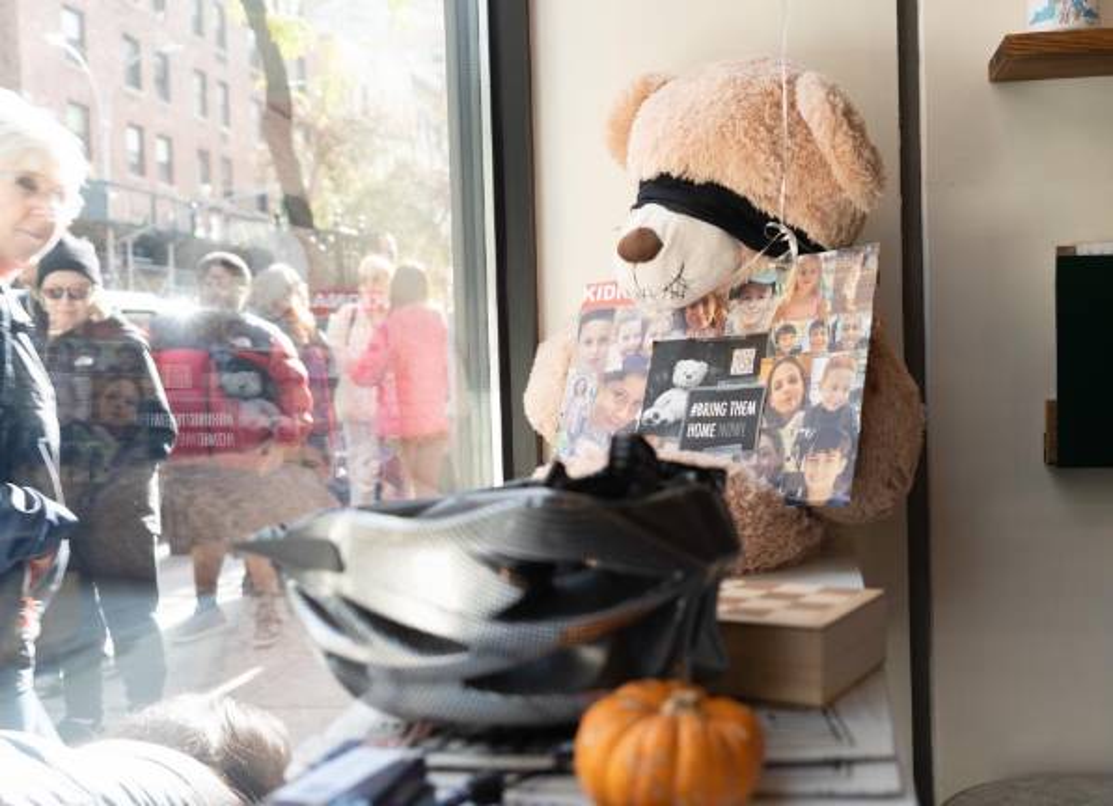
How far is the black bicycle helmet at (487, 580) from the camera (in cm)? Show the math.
Endpoints: (311, 640), (737, 530)
True size ≈ 29.5 cm
Size in pixels = sqrt((737 - 311)^2 + (640 - 530)^2) = 440 px
Focal length ≈ 1120 px
Distance = focal length * true size / size in pixels = 1120 * 29.5 / 440 = 75.1 cm
